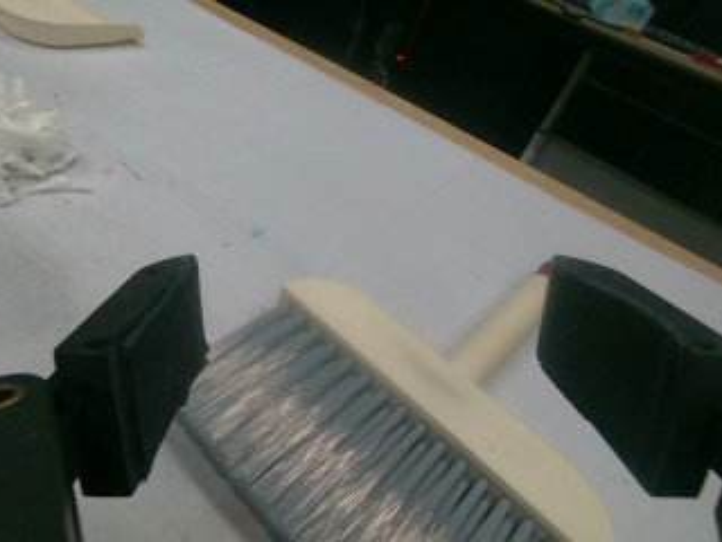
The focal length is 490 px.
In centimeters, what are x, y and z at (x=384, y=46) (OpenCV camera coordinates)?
(8.8, -85.8, 187.6)

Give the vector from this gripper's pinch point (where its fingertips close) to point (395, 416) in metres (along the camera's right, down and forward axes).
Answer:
(0.012, 0.053, 0.087)

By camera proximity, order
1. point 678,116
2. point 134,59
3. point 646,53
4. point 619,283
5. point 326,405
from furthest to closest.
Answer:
point 678,116, point 646,53, point 134,59, point 326,405, point 619,283

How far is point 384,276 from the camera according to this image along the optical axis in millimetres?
283

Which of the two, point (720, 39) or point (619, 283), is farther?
point (720, 39)

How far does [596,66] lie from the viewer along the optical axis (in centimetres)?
146.1

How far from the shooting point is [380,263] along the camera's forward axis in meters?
0.292

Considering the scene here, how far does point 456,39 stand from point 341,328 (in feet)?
5.905

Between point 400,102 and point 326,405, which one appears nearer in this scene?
point 326,405

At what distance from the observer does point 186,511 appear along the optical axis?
0.509 ft

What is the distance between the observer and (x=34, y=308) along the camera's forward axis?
0.627 feet

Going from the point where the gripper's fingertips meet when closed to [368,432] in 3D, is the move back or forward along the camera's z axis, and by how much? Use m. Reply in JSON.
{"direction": "forward", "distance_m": 0.081}

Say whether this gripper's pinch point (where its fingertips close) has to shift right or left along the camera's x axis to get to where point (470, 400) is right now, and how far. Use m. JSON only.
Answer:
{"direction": "right", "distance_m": 0.044}

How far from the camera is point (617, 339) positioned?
0.083 metres

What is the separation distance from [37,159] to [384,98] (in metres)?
0.392

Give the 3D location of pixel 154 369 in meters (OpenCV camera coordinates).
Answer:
(-0.032, 0.015, 0.074)

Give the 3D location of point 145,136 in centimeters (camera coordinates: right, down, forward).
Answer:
(-14.2, -8.9, 31.5)

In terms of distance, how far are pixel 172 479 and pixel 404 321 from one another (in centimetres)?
13.8

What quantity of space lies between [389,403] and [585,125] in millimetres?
1577

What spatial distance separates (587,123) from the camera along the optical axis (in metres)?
1.534

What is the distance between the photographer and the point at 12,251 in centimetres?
20.9

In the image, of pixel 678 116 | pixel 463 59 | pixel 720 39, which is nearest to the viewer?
pixel 720 39

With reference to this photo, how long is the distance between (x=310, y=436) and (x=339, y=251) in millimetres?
125

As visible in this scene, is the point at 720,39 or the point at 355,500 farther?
the point at 720,39

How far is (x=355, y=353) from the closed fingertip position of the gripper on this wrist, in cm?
10.5

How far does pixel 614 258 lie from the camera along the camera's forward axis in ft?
1.303

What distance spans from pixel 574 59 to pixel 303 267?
155.0 cm
